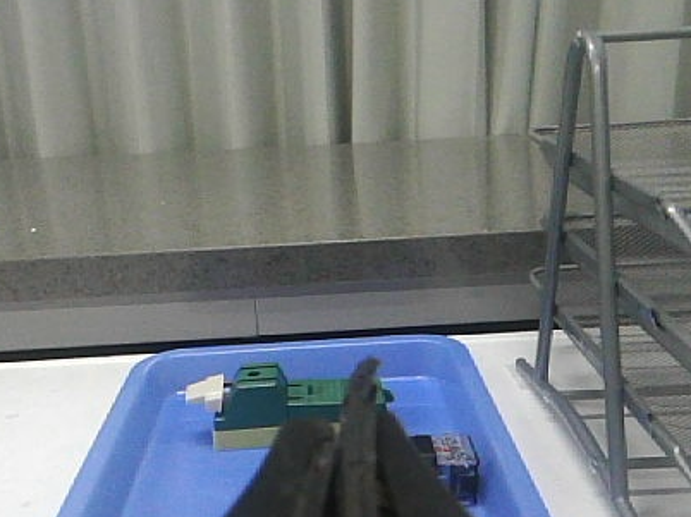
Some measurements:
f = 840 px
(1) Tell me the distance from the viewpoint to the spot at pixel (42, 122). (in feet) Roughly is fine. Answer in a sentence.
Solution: The spot at pixel (42, 122) sits about 4ft away.
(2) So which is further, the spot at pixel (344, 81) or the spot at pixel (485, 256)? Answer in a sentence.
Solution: The farther one is the spot at pixel (344, 81).
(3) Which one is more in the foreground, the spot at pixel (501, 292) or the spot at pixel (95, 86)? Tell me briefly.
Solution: The spot at pixel (501, 292), I think.
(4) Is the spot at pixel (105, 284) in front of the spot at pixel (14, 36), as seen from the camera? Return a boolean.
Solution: true
